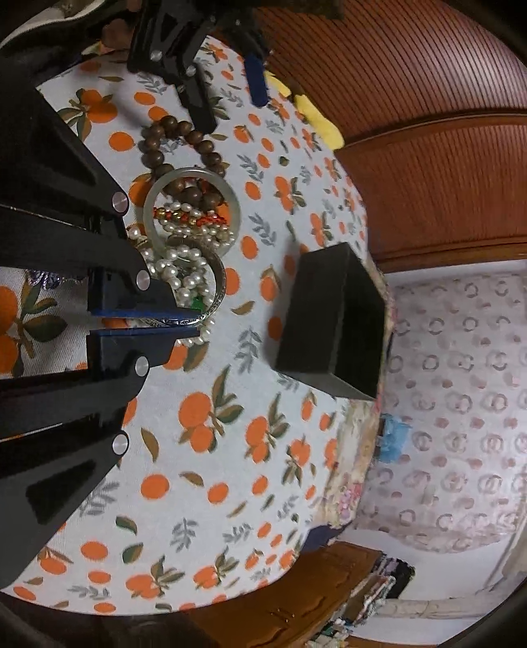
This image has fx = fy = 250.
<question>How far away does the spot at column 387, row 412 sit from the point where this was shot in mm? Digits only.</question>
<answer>1739</answer>
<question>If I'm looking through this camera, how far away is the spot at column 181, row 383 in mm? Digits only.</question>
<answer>155</answer>
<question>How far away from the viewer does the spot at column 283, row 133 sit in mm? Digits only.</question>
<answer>265</answer>
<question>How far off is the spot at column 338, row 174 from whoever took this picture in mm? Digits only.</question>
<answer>372</answer>
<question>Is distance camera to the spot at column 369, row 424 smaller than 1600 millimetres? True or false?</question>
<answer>true</answer>
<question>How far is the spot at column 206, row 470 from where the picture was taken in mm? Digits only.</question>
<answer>161</answer>
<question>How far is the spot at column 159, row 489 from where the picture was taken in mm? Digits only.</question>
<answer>133</answer>
